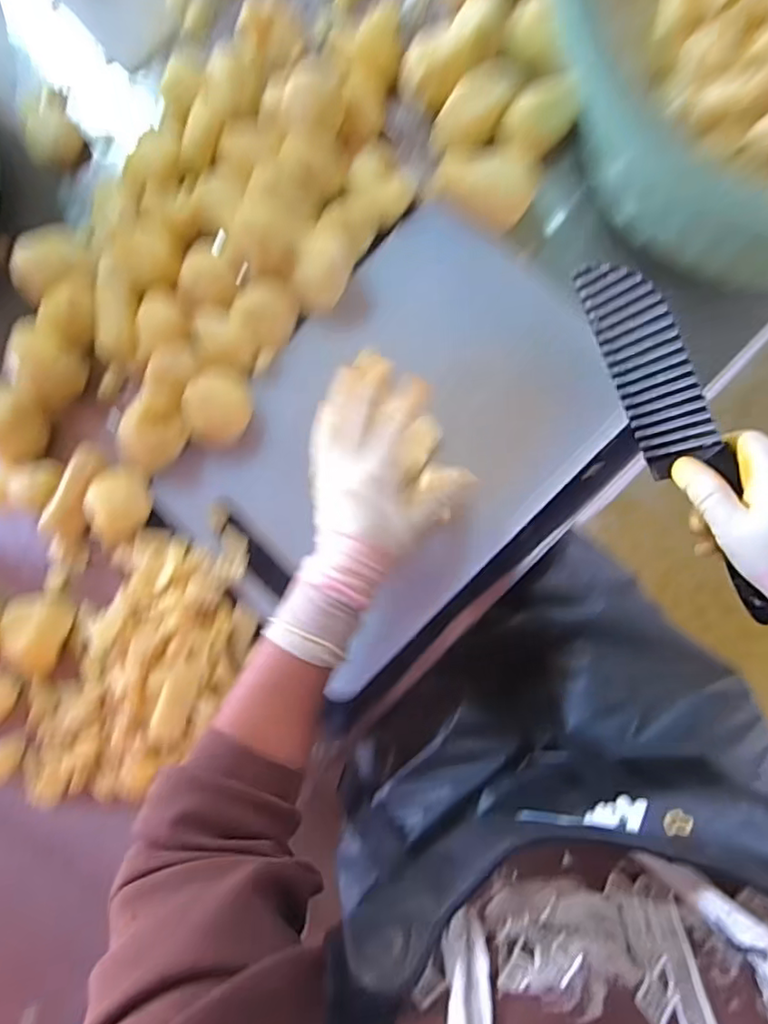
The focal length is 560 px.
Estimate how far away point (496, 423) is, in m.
0.476
